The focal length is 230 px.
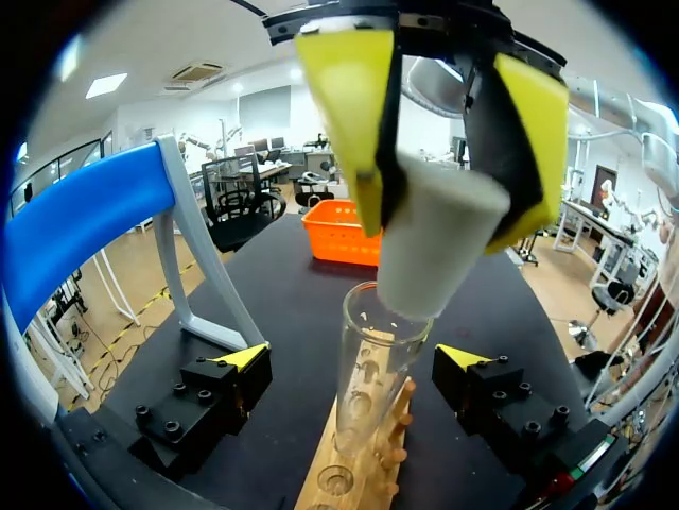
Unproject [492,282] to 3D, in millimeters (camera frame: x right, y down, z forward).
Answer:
(306, 36, 411)

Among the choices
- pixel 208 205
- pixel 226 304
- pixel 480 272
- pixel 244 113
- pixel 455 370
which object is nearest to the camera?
pixel 455 370

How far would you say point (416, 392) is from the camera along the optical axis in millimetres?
224

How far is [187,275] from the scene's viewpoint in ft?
5.532

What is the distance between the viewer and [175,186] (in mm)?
149

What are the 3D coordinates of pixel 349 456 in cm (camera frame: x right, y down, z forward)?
(0.0, 17.6, 15.2)

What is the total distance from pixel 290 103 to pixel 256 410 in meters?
5.932

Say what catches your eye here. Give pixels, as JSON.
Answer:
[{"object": "white stopper", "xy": [435, 250]}, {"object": "wooden rack", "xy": [365, 472]}, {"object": "test tube", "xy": [365, 372]}]

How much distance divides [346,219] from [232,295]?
0.376 m

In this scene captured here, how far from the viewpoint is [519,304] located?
13.63 inches

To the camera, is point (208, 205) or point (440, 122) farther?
point (440, 122)

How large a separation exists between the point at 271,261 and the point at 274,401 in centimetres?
30.5

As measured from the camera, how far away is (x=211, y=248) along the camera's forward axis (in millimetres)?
191

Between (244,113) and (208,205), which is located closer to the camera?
(208,205)

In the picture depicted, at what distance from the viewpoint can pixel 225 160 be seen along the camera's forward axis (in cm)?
128.6

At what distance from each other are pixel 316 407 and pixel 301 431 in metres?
0.034

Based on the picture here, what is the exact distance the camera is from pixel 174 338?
0.260 m

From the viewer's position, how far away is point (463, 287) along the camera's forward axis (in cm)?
39.5
